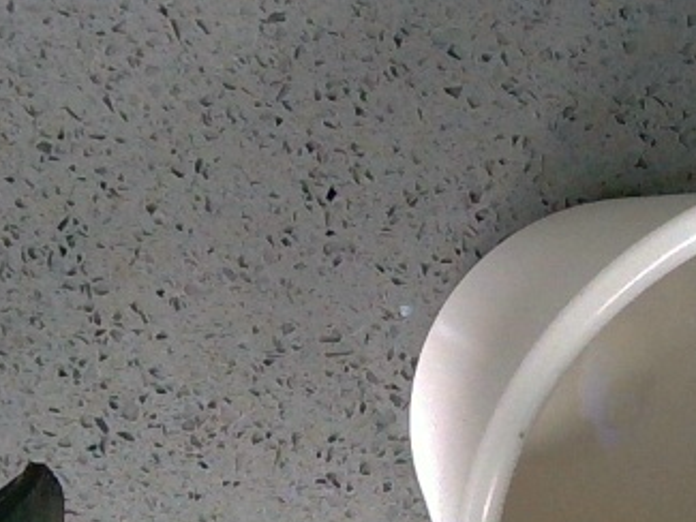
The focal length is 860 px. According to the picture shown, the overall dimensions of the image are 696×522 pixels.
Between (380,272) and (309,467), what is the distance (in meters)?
0.043

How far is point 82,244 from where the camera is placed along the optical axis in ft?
0.555

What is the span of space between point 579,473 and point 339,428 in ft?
0.164

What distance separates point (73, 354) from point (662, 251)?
0.398 feet

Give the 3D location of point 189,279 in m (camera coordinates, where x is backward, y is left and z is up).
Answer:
(-0.171, 0.032, -0.004)

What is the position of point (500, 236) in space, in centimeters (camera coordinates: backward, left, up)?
(-17.5, -3.1, 0.5)

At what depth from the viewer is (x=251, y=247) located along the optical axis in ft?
0.562

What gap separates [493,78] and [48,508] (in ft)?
0.390

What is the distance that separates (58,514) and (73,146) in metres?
0.089

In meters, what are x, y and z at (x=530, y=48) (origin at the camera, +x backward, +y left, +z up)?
(-0.173, -0.036, 0.042)

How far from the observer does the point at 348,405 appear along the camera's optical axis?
174mm

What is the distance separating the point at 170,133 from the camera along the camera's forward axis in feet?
0.554

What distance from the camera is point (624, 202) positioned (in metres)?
0.156

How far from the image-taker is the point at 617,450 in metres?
0.174

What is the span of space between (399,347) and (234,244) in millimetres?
39

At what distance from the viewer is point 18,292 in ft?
0.554

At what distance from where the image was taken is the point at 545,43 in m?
0.173

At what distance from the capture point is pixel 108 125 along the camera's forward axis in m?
0.168
